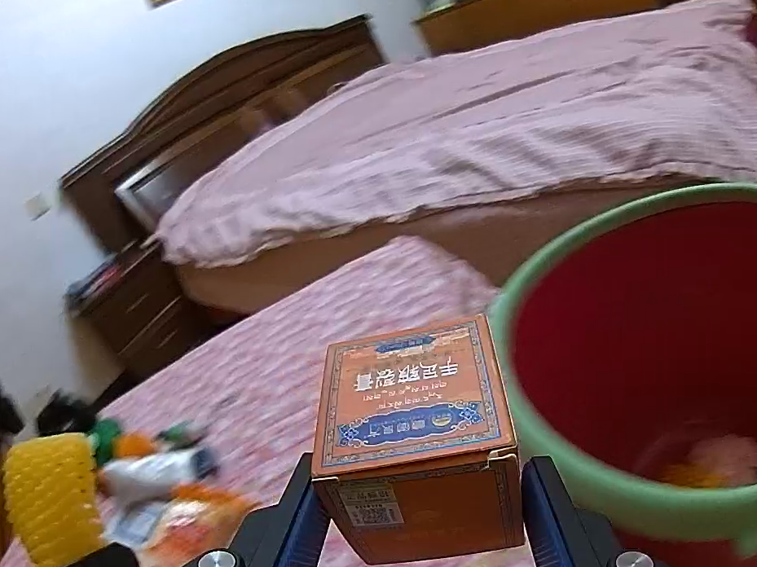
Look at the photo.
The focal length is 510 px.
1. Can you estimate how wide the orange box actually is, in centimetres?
4cm
